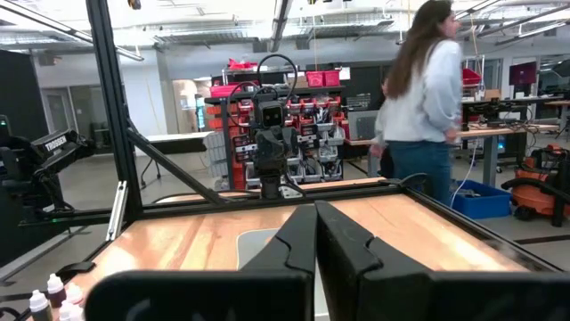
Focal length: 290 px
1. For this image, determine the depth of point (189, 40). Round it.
~483 cm
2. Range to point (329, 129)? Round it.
~234 cm
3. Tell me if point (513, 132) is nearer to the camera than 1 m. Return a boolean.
False
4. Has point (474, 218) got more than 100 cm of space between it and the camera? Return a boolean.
True
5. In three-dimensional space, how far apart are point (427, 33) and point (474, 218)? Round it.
~184 cm
